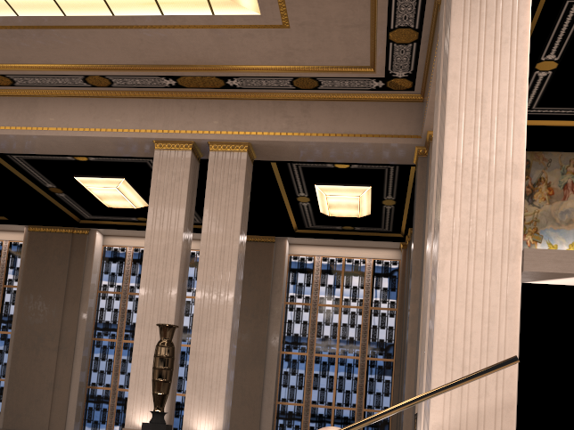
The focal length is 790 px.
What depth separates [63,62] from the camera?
14.0 m

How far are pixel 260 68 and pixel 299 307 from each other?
882 centimetres

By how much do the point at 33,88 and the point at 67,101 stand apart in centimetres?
70

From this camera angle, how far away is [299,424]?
20.1 metres

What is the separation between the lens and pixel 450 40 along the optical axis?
7527 mm

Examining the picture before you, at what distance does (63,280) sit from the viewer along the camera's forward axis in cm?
2112

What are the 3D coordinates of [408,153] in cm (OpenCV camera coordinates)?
(214, -106, 1438)

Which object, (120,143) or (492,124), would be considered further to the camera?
(120,143)

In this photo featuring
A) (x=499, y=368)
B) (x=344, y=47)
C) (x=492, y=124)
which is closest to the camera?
(x=499, y=368)

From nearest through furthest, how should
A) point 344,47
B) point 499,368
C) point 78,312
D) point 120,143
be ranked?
point 499,368
point 344,47
point 120,143
point 78,312

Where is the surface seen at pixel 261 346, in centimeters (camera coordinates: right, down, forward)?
(-65, 340, 2006)

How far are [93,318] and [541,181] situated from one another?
1272 centimetres

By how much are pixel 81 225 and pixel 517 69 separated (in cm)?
1601

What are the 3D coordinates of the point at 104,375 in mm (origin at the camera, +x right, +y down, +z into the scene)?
(-4994, 4373, 20925)

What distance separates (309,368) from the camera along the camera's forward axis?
2041 centimetres

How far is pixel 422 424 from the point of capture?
7.58 metres

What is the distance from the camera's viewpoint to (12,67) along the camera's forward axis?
14182 mm

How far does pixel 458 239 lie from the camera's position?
7.00 meters

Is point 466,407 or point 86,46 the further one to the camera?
point 86,46

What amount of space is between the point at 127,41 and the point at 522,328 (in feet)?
41.1

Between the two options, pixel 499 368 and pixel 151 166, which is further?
pixel 151 166

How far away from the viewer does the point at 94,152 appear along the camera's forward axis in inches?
608

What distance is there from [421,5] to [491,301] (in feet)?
19.2
